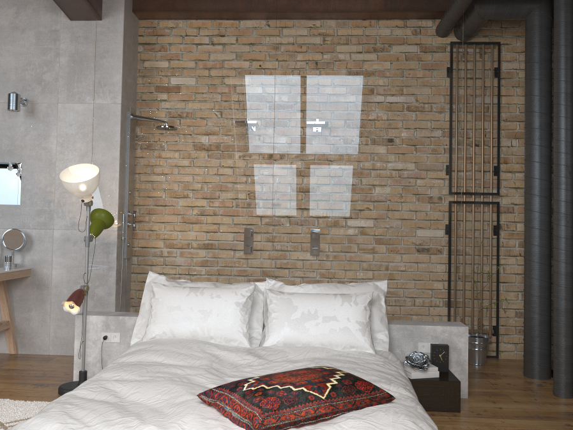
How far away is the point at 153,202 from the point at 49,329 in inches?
66.0

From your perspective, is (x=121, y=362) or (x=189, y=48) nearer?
(x=121, y=362)

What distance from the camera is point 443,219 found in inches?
166

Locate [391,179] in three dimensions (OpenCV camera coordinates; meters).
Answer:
(0.79, -0.26, 4.25)

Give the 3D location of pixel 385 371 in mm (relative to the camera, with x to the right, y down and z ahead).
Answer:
(558, 882, 3216)

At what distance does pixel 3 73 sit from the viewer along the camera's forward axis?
5.06 metres

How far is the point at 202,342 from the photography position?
353cm

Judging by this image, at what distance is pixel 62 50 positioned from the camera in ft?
16.5

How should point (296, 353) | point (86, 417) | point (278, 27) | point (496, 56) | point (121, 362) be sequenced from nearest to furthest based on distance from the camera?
point (86, 417) < point (121, 362) < point (296, 353) < point (278, 27) < point (496, 56)

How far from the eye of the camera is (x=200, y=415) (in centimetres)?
228

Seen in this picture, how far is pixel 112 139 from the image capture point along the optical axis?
4357mm

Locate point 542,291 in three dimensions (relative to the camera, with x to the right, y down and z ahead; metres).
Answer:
(2.04, 0.60, 4.54)

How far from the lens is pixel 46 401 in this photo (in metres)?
3.70

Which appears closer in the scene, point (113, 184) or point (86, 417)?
point (86, 417)

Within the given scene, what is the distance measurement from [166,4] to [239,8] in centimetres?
58

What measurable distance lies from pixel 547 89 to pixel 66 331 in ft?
14.9

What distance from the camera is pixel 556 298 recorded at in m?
4.09

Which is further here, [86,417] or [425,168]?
[425,168]

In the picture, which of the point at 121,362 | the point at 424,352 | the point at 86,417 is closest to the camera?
the point at 86,417

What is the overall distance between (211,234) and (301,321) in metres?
1.08

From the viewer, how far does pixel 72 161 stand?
5016mm

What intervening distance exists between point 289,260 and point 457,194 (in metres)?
1.34

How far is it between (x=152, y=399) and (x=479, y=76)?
4.13 meters
